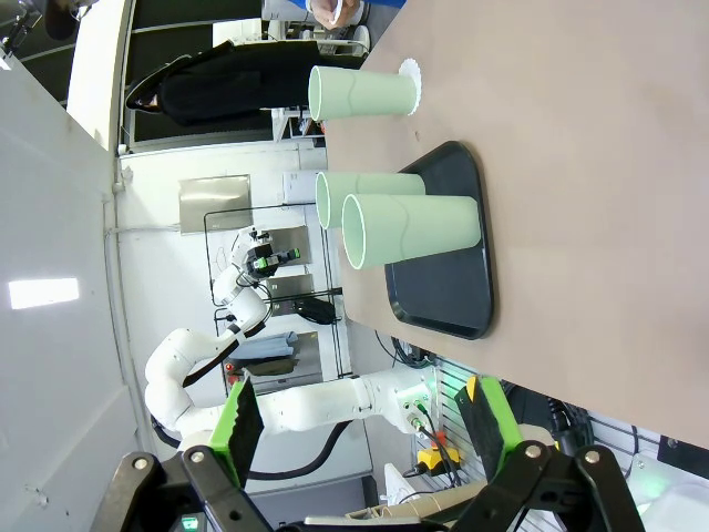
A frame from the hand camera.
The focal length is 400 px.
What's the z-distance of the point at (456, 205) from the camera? 46.9 cm.
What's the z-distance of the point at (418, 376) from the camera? 98.6 cm.
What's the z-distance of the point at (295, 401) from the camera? 89.6 cm.
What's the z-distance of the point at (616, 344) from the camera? 29.9 cm.
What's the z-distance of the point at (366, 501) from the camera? 472.0 cm.
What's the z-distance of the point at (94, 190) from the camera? 326.6 cm.
